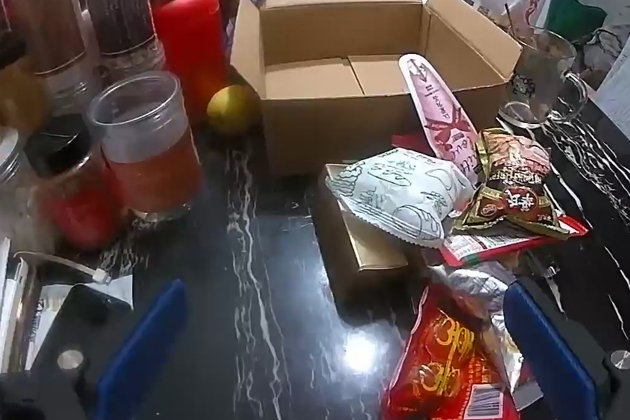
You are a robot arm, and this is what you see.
How long is the pink-and-white packet in reality, in cm? -> 12.1
Between the pink-and-white packet @ 449,129 and the large carton @ 335,23, what's the distance, in cm? -> 27.9
